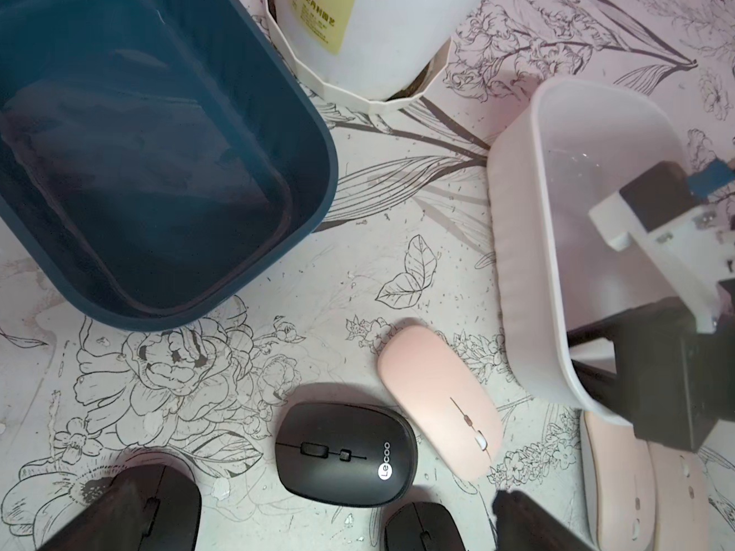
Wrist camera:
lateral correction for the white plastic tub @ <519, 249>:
Right
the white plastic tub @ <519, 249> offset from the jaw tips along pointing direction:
21.0 cm
